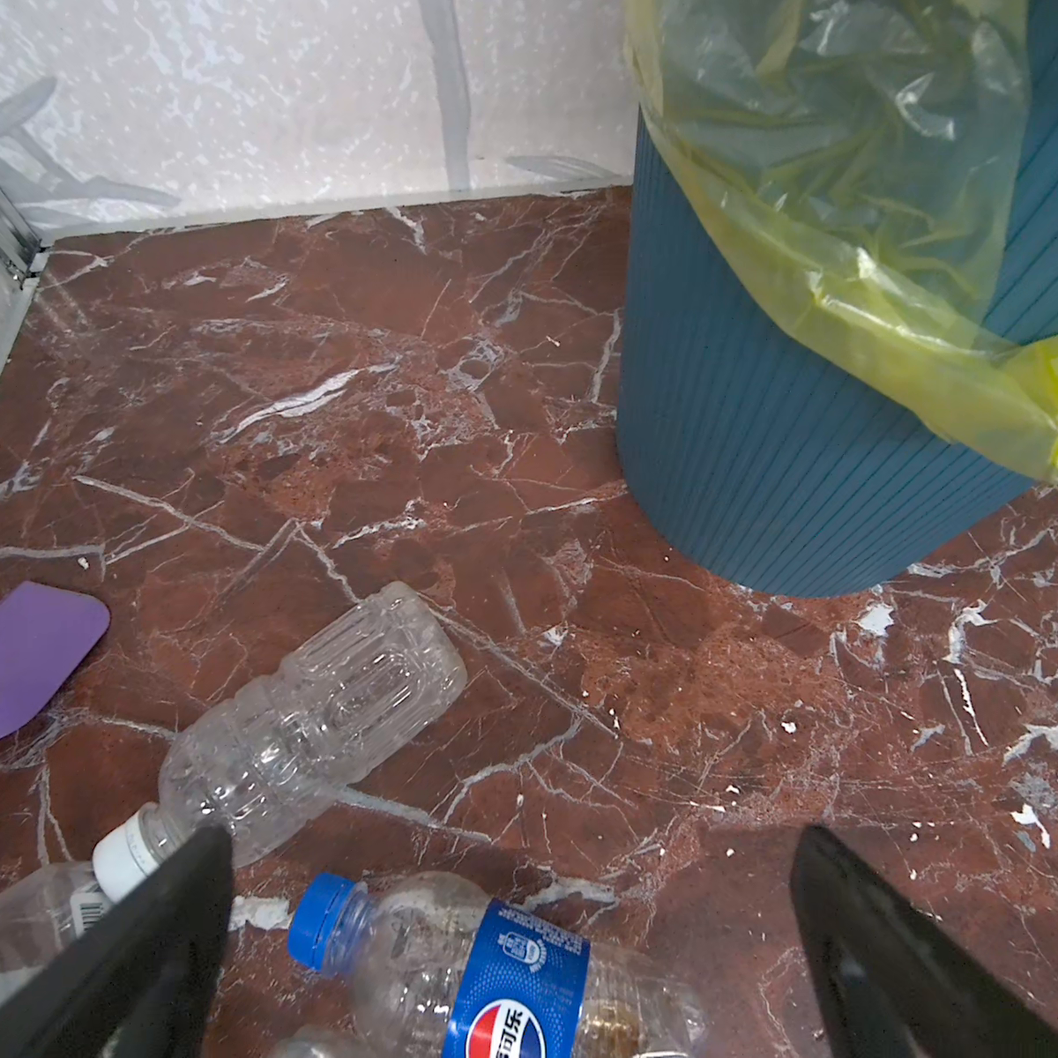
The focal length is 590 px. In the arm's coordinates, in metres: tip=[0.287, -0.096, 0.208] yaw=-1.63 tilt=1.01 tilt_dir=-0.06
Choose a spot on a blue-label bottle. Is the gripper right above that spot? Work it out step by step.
Blue-label bottle: pixel (519, 980)
Where the gripper would land: (515, 888)
Gap right in the picture ≈ 0.002 m
Gap up in the picture ≈ -0.027 m
Picture right, in the arm's axes = (cos(yaw), sin(yaw)) = (cos(-1.63), sin(-1.63)) = (-0.059, -0.998)
Picture up, in the arm's axes = (-sin(yaw), cos(yaw)) = (0.998, -0.059)
Move = gap right × picture right + gap up × picture up = 0.002 × (-0.059, -0.998) + (-0.027) × (0.998, -0.059) = (-0.027, 0.000) m
Goal = tip + move = (0.287, -0.096) + (-0.027, 0.000) = (0.260, -0.096) m
Length of the move = √((-0.027)² + 0.000²) = 0.027 m
Lined up (within 0.02 m)? 0.027 ≥ 0.02, so no
